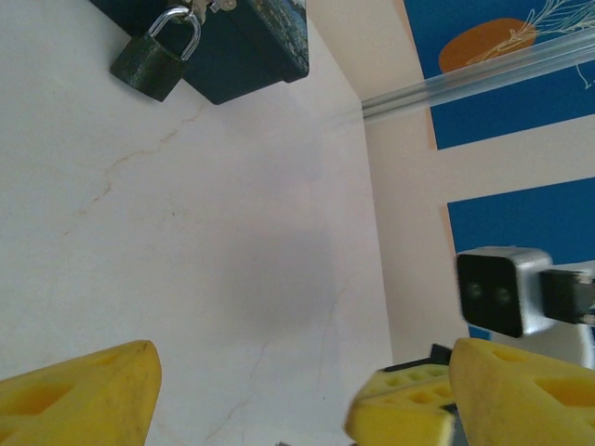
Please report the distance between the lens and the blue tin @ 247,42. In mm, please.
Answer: 211 mm
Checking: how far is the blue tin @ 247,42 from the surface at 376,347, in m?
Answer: 0.465 m
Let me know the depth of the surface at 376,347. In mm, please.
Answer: 542 mm
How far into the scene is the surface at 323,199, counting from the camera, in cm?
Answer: 44.5 cm
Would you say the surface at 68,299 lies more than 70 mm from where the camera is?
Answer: Yes
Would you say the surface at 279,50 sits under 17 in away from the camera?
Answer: Yes
